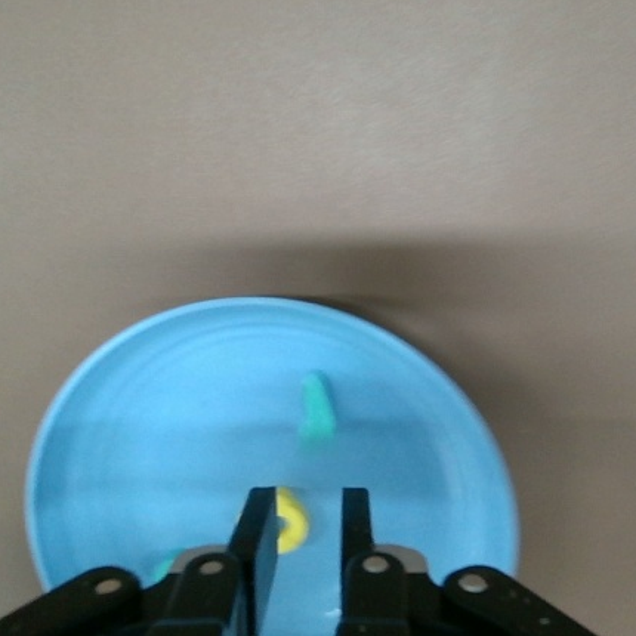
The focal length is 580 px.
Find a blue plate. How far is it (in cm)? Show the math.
Location: (179, 419)
Endpoints: (51, 408), (517, 543)
Apparent size = sqrt((517 - 51)**2 + (543 - 408)**2) = 485 px
Actual size ~ 19.4 cm
Distance from the camera = focal length * actual size / apparent size = 580 * 19.4 / 485 = 23.2 cm
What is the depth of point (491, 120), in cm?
21.8
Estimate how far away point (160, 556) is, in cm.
25.8
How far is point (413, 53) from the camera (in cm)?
21.6
